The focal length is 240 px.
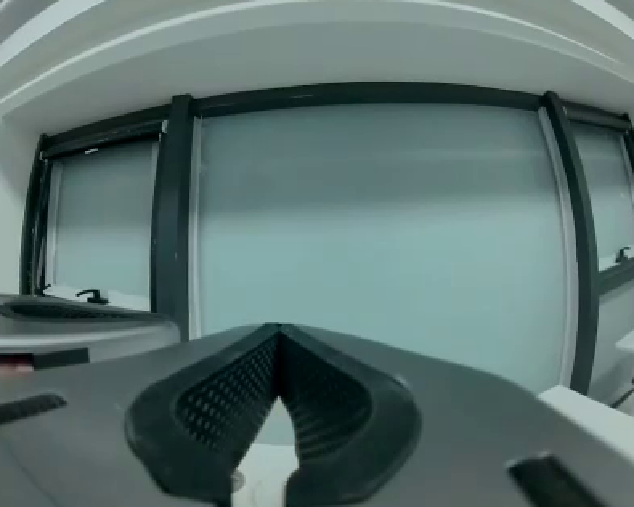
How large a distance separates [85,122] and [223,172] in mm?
789

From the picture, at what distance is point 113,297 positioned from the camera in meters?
0.83

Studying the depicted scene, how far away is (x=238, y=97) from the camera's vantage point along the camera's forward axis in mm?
766

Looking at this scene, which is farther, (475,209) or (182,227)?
(475,209)

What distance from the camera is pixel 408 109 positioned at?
2.776 feet

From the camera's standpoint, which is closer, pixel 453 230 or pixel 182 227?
pixel 182 227

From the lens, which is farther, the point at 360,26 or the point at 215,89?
the point at 215,89

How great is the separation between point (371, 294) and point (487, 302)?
0.45 m

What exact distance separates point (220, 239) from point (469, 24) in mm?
1095

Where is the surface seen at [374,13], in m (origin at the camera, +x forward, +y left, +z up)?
(0.490, -0.196, 0.661)

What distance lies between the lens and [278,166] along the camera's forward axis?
827 mm

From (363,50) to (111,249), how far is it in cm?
123.8

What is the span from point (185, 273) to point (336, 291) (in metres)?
0.52

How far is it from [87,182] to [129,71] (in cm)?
62.0

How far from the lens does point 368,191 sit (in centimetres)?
83.8

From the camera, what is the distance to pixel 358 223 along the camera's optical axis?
83.5cm

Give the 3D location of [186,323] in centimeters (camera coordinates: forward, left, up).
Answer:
(77.7, 44.3, -25.9)

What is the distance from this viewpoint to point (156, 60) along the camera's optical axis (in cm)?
50.3

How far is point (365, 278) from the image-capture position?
83.5 centimetres

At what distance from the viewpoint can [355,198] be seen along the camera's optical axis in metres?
0.84

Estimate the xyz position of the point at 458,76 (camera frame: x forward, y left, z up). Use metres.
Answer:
(0.743, -0.580, 0.650)
